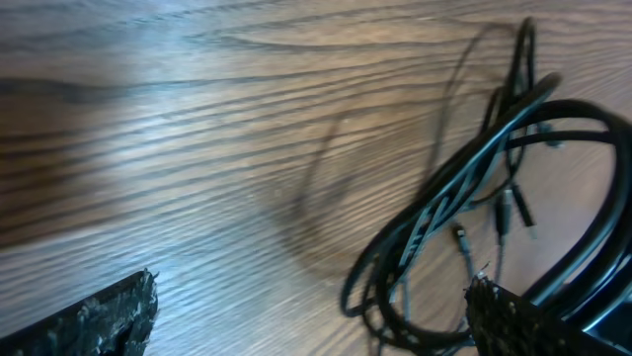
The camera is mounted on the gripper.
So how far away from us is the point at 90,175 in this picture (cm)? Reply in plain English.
The point at 90,175 is at a depth of 10 centimetres.

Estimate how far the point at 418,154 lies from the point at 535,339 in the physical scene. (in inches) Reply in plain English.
Going straight from the point at 535,339 to the point at 418,154 covers 6 inches.

